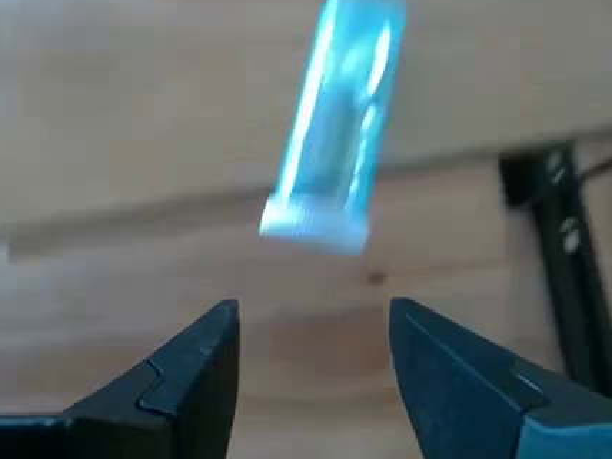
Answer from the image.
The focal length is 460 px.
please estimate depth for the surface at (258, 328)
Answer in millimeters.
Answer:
279 mm
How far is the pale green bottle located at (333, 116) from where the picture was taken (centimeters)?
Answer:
12 cm
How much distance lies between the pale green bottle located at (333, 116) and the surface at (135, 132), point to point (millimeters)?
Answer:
64 mm
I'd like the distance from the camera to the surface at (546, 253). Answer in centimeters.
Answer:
26 cm
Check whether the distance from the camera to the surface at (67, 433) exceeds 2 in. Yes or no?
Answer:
No
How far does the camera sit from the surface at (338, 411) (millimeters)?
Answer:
266 mm
